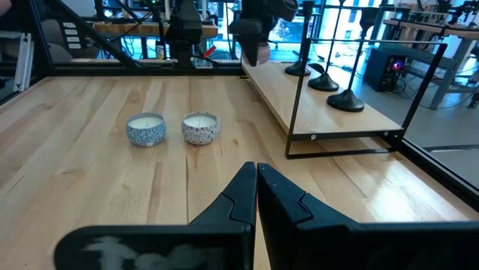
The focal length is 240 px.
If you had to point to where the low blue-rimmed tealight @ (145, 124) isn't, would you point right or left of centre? Right
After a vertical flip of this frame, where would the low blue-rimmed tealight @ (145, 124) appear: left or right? Left
